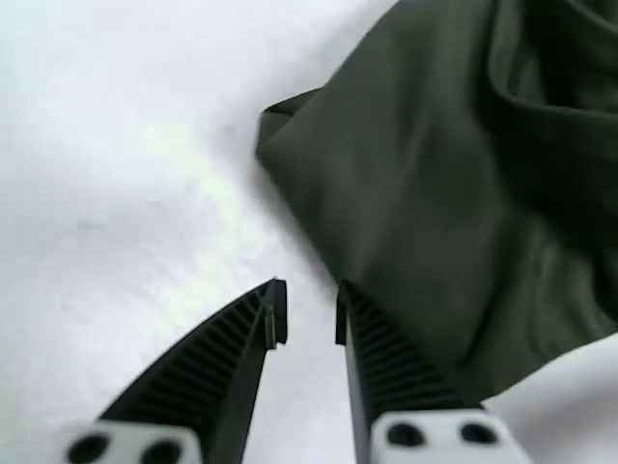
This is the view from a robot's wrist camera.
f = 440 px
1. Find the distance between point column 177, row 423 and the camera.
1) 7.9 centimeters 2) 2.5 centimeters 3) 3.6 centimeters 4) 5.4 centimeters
1
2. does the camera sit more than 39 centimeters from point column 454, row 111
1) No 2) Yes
1
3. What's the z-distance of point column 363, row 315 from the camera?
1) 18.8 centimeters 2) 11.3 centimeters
2
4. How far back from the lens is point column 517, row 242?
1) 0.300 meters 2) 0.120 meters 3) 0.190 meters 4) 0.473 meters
3
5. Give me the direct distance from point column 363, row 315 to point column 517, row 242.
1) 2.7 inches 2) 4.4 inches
2
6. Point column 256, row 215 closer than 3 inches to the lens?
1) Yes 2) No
2
